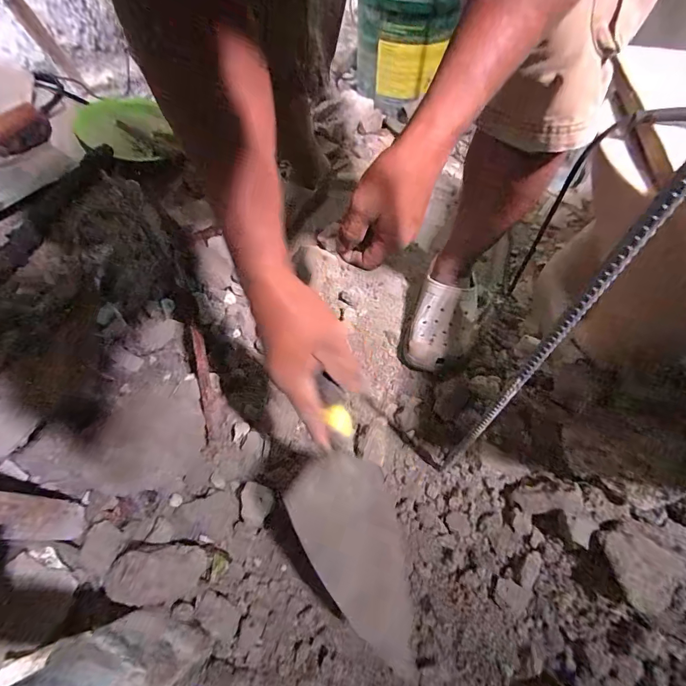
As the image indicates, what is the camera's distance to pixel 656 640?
381 mm

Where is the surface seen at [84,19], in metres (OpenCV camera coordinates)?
(-0.842, -1.053, 1.239)

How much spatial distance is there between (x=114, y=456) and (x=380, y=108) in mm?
1080

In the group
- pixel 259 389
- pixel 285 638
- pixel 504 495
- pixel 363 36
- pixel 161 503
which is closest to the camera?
pixel 285 638

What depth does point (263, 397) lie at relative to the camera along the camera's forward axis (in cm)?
57.2

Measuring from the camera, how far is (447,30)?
927 mm

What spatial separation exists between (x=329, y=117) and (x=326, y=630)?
1.087m

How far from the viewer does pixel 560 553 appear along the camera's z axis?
1.456 feet

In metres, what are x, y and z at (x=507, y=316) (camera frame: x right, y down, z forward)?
(0.312, -0.051, 0.722)

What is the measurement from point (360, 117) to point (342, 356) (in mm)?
957

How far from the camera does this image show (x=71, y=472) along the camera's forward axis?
0.489 meters

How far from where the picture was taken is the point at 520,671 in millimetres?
410

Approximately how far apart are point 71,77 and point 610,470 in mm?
1591

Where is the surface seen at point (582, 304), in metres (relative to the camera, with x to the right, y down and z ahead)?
(0.155, -0.025, 0.246)

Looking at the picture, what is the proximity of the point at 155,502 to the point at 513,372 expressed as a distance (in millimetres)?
553

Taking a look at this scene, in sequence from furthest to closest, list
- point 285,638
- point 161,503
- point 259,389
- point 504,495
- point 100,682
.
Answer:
1. point 259,389
2. point 504,495
3. point 161,503
4. point 285,638
5. point 100,682

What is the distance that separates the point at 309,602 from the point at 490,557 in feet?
0.729

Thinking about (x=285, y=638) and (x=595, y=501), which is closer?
(x=285, y=638)

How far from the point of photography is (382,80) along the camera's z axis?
1013mm

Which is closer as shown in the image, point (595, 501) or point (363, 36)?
point (595, 501)

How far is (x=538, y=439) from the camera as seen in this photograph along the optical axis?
1.748 feet

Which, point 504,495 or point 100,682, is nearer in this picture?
point 100,682

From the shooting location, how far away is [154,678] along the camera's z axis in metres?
0.298
